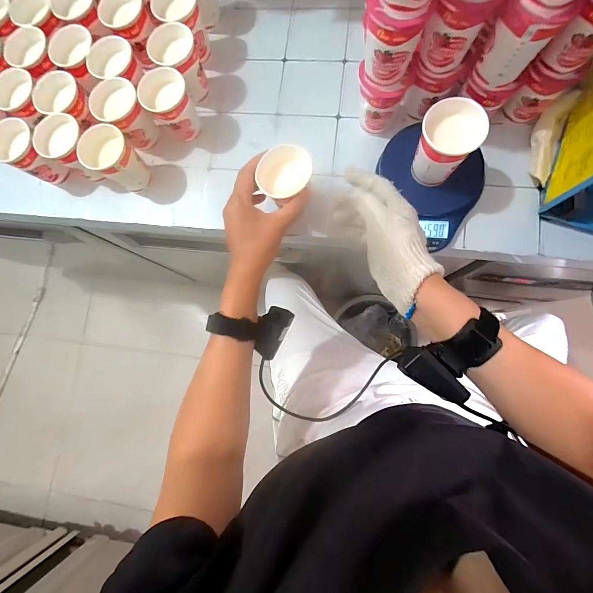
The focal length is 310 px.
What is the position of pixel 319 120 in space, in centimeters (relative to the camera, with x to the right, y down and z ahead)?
(3.7, -28.6, 49.8)

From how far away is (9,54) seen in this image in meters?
0.468

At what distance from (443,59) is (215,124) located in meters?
0.331

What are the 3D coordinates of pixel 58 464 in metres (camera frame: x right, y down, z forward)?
(-0.996, 0.701, 1.281)

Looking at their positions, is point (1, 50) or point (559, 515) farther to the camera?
point (1, 50)

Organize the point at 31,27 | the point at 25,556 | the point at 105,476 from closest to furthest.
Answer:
the point at 31,27
the point at 25,556
the point at 105,476

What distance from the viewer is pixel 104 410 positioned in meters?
1.439

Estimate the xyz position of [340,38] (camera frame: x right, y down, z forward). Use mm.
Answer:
(73, -424, 504)

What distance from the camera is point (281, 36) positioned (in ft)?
1.721

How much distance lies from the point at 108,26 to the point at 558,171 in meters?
0.681

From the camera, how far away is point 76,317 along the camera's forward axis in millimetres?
1372

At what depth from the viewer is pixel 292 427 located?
1.661 feet

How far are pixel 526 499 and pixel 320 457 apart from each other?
148mm

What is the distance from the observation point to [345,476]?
0.750 feet

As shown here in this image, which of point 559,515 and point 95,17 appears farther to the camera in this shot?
point 95,17

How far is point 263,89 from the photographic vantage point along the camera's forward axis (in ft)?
1.660

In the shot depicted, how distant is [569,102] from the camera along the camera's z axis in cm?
43.0

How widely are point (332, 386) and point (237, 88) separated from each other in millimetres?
523

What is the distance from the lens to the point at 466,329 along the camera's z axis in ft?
0.941

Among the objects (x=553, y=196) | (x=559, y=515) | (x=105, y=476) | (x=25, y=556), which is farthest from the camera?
(x=105, y=476)

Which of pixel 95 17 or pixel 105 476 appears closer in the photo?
pixel 95 17

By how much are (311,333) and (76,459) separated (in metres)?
1.384

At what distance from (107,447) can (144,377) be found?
13.44 inches
